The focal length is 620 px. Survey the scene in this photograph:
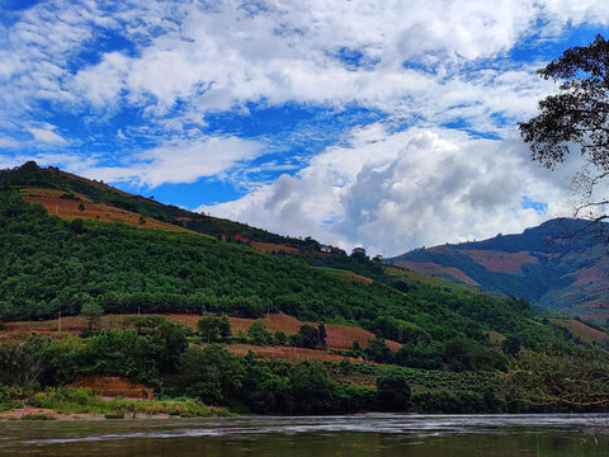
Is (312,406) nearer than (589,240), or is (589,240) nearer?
(589,240)

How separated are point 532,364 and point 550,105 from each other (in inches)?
241

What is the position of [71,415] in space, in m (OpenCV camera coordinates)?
(-18.38, 14.76, 47.98)

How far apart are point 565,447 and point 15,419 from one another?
36745 millimetres

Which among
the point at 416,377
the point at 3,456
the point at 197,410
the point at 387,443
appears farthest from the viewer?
the point at 416,377

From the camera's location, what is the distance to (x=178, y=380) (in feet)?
201

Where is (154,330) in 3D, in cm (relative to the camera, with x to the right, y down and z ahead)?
(-1633, 1107, 6640)

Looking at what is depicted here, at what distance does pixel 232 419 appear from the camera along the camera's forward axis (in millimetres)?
54701

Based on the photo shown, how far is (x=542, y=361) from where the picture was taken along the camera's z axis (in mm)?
16994

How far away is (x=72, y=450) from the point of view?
2373 centimetres

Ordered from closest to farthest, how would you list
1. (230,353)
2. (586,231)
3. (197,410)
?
(586,231), (197,410), (230,353)

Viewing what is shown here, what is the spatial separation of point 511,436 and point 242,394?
3176cm

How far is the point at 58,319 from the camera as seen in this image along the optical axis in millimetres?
73130

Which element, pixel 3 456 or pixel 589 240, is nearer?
pixel 589 240

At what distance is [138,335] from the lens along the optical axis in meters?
64.3

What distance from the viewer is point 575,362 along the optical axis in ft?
57.6

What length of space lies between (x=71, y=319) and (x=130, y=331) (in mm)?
15949

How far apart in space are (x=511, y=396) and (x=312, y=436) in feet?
139

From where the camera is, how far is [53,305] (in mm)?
75974

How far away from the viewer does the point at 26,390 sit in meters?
52.0

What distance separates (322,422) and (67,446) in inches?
1123

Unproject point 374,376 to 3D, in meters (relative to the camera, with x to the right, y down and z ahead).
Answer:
(8.51, 18.06, 76.32)
